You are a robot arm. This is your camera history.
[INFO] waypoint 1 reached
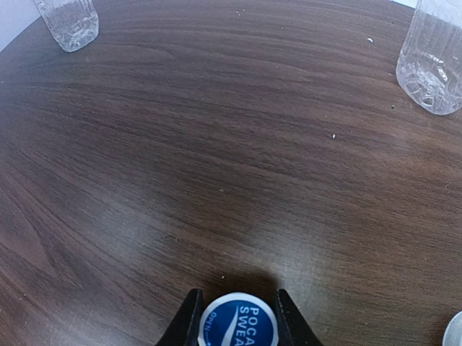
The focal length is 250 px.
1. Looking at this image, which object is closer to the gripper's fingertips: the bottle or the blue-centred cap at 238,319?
blue-centred cap
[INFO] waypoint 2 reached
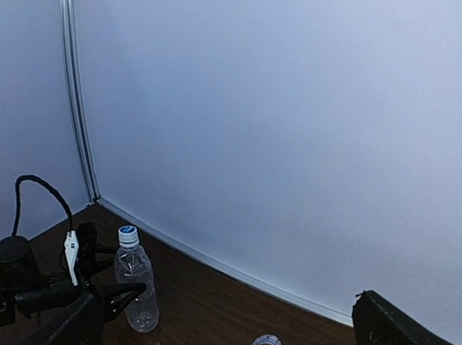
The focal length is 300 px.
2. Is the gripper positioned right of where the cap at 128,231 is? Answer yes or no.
Yes
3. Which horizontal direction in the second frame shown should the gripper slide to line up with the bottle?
left
